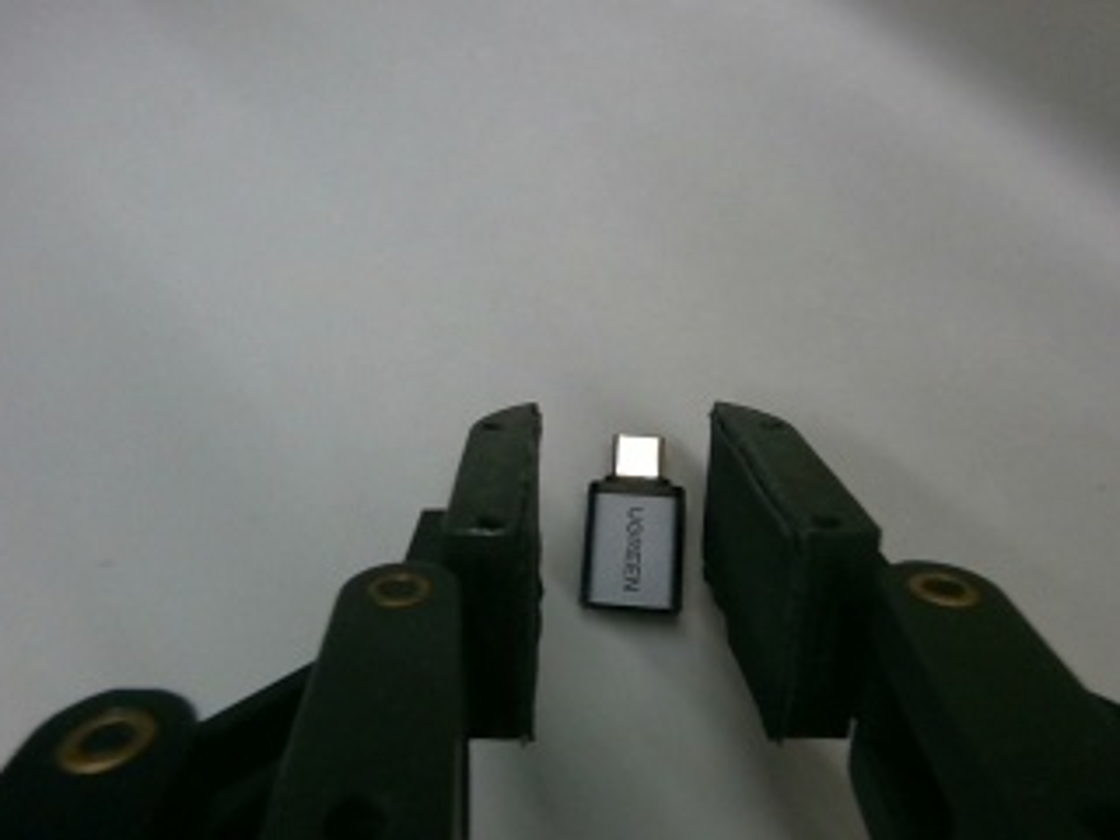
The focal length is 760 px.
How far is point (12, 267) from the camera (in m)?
0.140
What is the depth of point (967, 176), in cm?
13.3
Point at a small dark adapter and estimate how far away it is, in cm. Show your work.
Pixel: (635, 512)
Edge pixels: (630, 606), (639, 439)
Size in the image = sqrt((639 - 630)^2 + (606 - 439)^2) = 167 px
Physical size ≈ 2.6 cm
Distance from the camera = focal length * physical size / size in the image = 760 * 2.6 / 167 = 11.8 cm
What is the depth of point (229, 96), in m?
0.152
